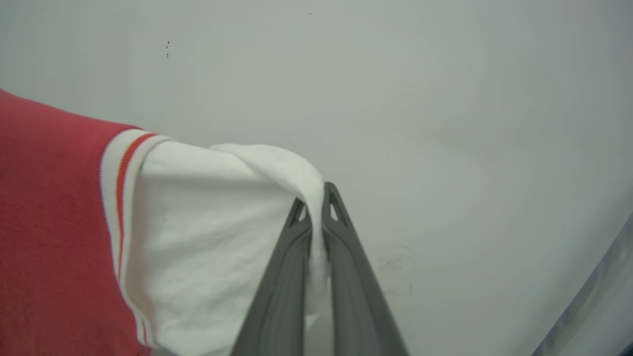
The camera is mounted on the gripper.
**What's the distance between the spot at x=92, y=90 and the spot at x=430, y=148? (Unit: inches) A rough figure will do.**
approximately 29 inches

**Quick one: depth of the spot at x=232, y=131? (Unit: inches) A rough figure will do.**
approximately 21 inches

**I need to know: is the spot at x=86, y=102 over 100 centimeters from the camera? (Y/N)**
N

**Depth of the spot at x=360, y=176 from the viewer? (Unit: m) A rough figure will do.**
approximately 0.46 meters

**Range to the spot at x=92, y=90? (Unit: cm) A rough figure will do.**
approximately 53 centimeters

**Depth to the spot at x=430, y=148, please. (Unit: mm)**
approximately 435 millimeters

